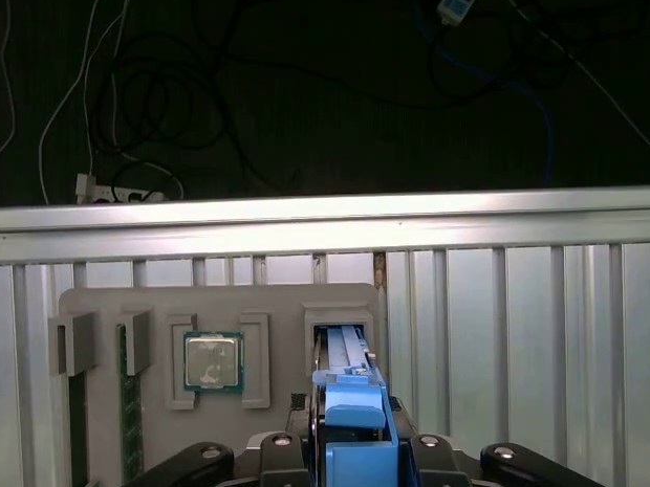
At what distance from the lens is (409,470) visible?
0.109 meters

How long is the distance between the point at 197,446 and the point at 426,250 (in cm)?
20.5

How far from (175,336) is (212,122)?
3.121 ft

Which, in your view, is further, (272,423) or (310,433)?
(272,423)

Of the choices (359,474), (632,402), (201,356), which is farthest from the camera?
(632,402)

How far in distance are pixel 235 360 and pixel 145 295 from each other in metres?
0.073

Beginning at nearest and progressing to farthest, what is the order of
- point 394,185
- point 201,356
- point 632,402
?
point 201,356
point 632,402
point 394,185

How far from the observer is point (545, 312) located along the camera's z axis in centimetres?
27.7

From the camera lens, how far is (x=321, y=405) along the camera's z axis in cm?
13.5

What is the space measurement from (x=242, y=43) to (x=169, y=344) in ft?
3.400

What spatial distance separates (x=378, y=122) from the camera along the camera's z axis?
3.615 ft

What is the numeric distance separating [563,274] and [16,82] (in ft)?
4.558

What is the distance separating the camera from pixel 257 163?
1102mm

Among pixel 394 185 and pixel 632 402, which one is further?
pixel 394 185

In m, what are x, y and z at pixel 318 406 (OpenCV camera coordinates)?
(-0.002, 0.054, 0.135)

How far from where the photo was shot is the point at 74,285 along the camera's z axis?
272 millimetres

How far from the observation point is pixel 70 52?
3.675 feet

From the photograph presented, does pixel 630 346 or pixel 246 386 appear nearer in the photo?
pixel 246 386

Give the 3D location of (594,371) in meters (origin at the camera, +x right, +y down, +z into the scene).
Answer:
(0.184, 0.087, 0.277)

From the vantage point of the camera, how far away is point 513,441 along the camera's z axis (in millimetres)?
276

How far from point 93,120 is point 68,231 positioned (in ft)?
3.321

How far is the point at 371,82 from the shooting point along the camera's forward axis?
1100 mm

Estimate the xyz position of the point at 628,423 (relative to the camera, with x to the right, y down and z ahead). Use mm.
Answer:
(207, 123, 277)
